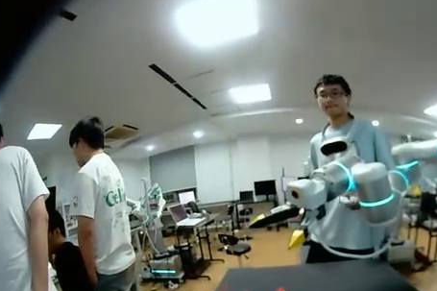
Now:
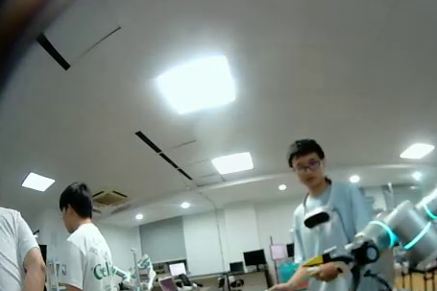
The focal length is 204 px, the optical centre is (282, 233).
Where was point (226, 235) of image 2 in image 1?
[237, 165]
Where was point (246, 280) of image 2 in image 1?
[255, 209]
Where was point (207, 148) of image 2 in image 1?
[224, 78]
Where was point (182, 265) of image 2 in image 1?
[191, 193]
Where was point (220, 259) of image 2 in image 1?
[230, 188]
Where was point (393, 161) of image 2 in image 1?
[416, 115]
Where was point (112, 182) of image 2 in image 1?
[123, 117]
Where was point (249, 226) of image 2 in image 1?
[262, 156]
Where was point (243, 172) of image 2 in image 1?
[260, 103]
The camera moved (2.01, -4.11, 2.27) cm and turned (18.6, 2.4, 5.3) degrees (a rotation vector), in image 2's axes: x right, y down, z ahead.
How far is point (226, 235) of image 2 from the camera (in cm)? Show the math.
Same point in image 1: (237, 165)
Lens distortion: small
Without the rotation = (237, 165) rotated by (-18.6, -2.4, -5.3) degrees = (227, 238)
Parallax in y = 238 - 235 = 3 px, too small to triangulate
Depth ~ 489.4 cm
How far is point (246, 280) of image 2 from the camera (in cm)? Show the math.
Same point in image 1: (255, 209)
Lens distortion: small
Without the rotation = (255, 209) rotated by (-18.6, -2.4, -5.3) degrees = (247, 279)
Parallax in x = 247 - 246 = 1 px, too small to triangulate
Depth ~ 464.9 cm
